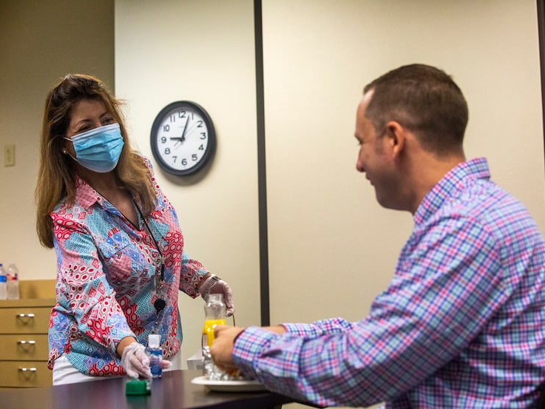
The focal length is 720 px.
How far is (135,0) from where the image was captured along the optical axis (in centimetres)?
446

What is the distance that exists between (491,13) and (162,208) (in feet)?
6.12

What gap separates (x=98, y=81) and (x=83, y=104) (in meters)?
0.09

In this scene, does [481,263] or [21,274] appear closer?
[481,263]

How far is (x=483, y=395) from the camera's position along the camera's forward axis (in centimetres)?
111

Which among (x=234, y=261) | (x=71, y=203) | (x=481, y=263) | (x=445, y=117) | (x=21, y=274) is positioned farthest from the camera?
(x=21, y=274)

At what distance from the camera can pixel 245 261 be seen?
4276 millimetres

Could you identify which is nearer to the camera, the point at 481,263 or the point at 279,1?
the point at 481,263

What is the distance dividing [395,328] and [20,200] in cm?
492

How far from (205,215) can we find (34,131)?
194 cm

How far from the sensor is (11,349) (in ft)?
16.1

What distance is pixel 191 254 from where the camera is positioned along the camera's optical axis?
4342mm

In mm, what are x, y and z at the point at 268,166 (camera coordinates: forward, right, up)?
(3754, -23, 195)

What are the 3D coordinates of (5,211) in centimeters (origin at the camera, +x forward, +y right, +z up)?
(557, -204, -6)

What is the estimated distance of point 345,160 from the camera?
11.8ft

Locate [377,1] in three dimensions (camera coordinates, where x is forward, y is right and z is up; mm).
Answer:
(3551, 515, 998)

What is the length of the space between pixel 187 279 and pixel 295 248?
4.33 feet

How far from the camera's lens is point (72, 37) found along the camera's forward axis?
539 centimetres

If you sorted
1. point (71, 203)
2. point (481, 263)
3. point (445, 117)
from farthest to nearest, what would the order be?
point (71, 203), point (445, 117), point (481, 263)

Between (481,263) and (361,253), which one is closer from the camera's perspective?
(481,263)

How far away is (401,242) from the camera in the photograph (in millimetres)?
3468

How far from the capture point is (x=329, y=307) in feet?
11.8

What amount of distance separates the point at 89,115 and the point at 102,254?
1.58 ft
